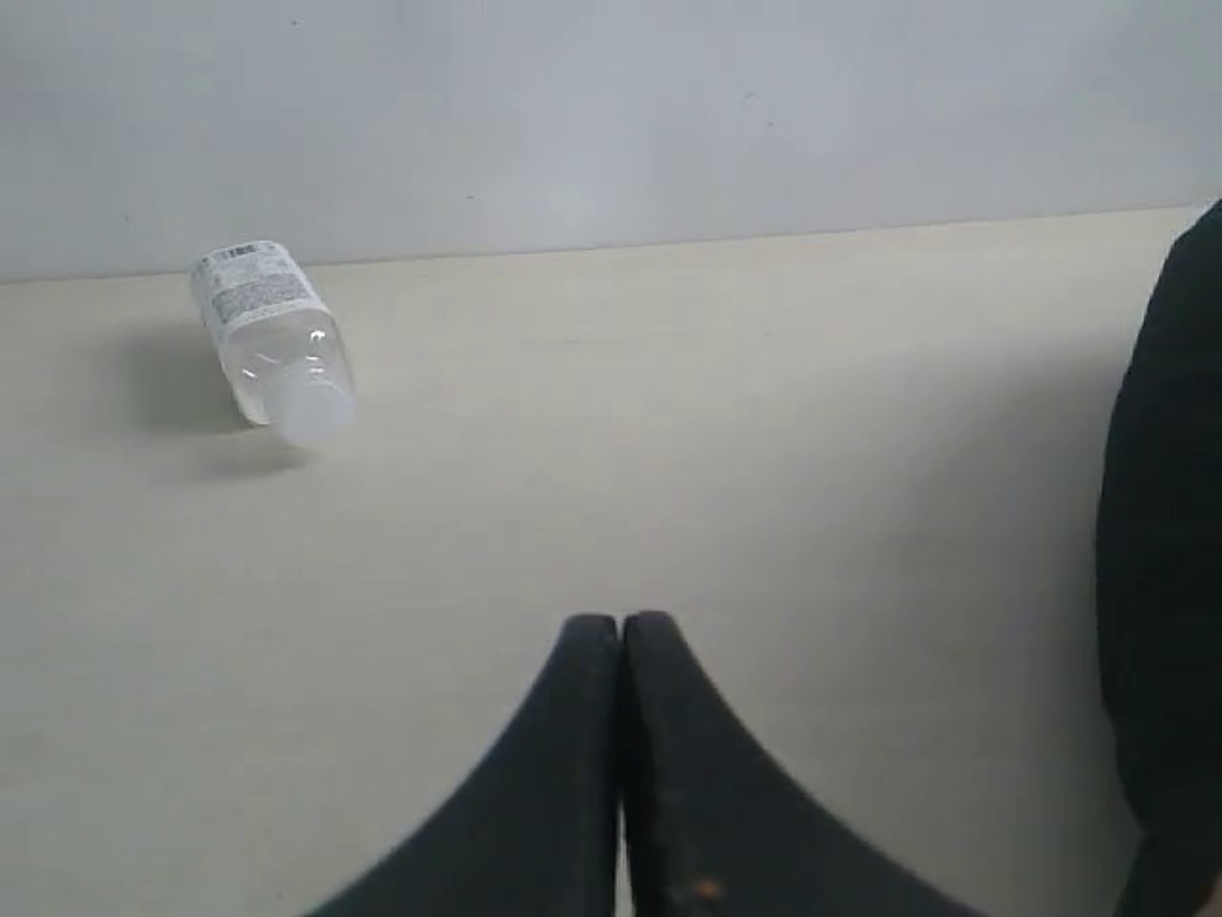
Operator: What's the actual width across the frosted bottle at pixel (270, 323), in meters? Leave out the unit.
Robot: 0.05
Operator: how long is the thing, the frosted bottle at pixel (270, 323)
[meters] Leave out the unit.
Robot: 0.12
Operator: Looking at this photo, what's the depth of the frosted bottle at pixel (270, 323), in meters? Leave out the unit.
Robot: 0.44
